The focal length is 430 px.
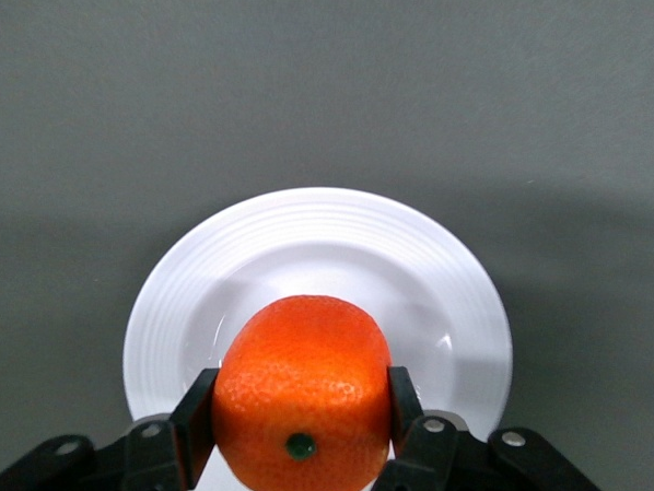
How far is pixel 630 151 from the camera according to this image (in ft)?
0.828

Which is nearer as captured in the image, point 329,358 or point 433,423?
point 433,423

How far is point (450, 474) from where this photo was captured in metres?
0.099

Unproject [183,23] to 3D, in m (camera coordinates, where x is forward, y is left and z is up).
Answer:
(0.228, 0.078, 0.120)

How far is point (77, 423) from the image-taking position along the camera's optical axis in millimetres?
282

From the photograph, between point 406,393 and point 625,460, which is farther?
point 625,460

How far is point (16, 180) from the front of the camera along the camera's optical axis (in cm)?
24.5

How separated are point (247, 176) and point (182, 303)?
8.1cm

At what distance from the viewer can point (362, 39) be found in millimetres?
233

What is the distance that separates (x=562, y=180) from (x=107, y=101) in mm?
270

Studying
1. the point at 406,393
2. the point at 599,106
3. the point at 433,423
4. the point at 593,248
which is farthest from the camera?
the point at 593,248

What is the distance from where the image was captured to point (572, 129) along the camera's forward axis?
0.248m

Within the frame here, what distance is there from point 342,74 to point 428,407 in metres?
0.206

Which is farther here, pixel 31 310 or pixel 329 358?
pixel 31 310

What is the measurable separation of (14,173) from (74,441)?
0.658 ft

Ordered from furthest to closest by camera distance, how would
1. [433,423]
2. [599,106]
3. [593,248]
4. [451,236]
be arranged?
[593,248], [599,106], [451,236], [433,423]

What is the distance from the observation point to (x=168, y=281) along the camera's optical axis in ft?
0.750

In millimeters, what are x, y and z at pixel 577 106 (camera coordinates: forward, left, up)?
(245, -147, 82)

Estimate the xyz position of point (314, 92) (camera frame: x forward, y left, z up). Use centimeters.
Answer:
(23.8, 0.7, 8.6)

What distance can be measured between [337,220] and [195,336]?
106 mm

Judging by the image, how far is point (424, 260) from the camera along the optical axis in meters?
0.232

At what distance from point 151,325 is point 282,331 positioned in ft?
0.400

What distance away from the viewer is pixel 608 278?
0.271m
